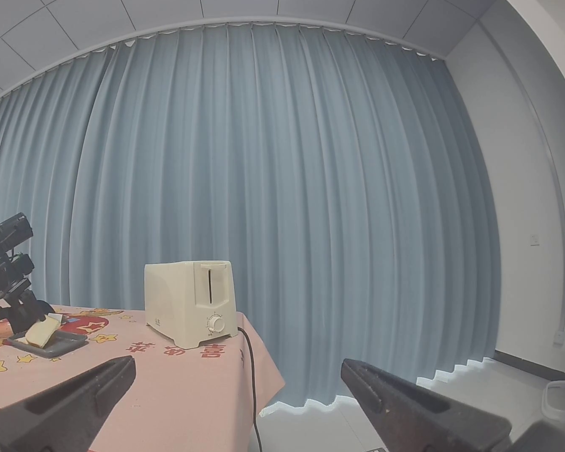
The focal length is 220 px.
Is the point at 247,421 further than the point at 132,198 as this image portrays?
No

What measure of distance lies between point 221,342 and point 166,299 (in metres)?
0.139

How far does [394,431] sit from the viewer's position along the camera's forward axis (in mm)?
57

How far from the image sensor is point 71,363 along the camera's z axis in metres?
0.192

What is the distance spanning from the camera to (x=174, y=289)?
1.167 ft

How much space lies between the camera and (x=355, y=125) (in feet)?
4.823

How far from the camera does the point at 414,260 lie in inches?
53.35

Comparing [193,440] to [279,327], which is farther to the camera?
[279,327]

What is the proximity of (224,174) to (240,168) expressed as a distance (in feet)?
0.358

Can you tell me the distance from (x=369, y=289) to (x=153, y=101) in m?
1.886

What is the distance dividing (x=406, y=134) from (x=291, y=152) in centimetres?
91.5

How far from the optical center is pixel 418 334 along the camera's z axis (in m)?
1.285

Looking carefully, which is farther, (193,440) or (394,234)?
(394,234)

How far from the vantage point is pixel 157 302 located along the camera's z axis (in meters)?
0.391

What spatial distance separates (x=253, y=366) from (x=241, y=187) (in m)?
1.045

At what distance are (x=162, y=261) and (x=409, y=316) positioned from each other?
5.181ft

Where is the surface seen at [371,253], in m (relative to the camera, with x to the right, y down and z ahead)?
(0.548, 0.157, 1.317)

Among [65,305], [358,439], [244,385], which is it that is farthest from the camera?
[65,305]

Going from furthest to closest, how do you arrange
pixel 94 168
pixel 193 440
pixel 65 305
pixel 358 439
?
1. pixel 94 168
2. pixel 65 305
3. pixel 358 439
4. pixel 193 440

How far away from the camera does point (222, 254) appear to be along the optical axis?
3.768ft

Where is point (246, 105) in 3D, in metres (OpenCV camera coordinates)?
(-0.211, -0.812, 1.374)

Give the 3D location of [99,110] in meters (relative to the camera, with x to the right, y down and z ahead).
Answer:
(-1.264, -0.902, 1.168)

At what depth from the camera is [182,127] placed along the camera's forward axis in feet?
4.202
